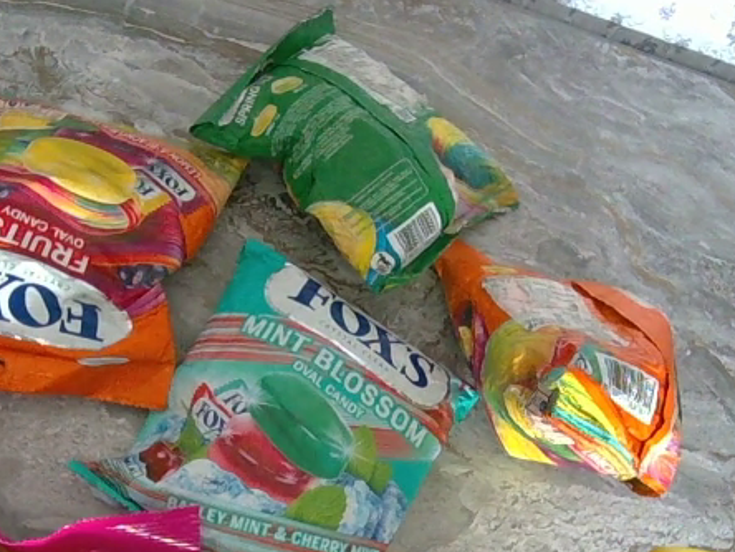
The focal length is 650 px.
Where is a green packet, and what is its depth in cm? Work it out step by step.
Pixel: (391, 179)
Endpoints: (253, 65), (450, 240)
Apparent size = sqrt((450 - 253)**2 + (240 - 65)**2) = 264 px
Physical size ~ 13.4 cm
Distance from the camera = focal length * physical size / apparent size = 650 * 13.4 / 264 = 33.0 cm
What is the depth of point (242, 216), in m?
0.341
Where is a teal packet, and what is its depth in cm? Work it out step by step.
Pixel: (307, 421)
Endpoints: (184, 362), (396, 530)
Apparent size = sqrt((396 - 184)**2 + (530 - 362)**2) = 270 px
Physical size ~ 11.5 cm
Distance from the camera = focal length * physical size / apparent size = 650 * 11.5 / 270 = 27.7 cm
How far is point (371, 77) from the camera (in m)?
0.345
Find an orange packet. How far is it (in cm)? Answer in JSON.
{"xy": [24, 289], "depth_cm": 26.5}
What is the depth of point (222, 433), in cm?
25.7
